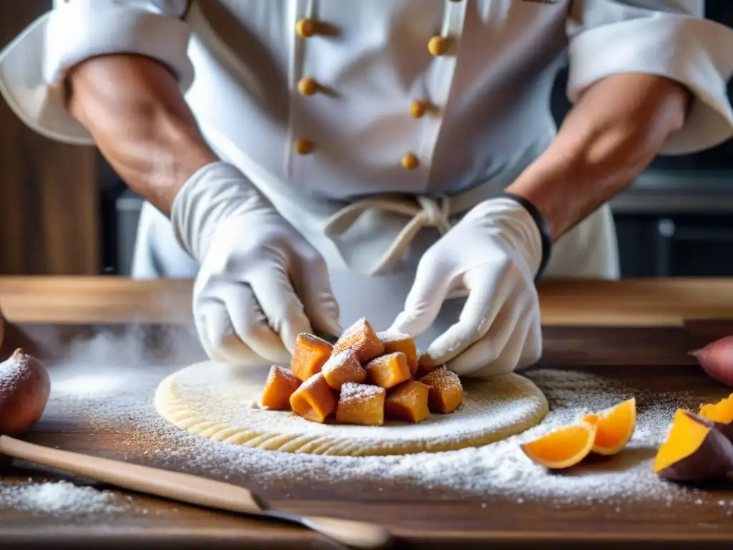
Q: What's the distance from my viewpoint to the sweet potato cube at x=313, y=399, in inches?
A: approximately 41.8in
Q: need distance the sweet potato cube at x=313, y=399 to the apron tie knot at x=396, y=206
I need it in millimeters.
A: approximately 356mm
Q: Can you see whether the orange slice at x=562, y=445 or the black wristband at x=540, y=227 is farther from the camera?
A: the black wristband
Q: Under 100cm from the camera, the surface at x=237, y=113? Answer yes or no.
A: no
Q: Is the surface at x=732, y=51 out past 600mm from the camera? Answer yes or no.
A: yes
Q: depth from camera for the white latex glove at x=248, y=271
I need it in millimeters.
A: approximately 1182mm
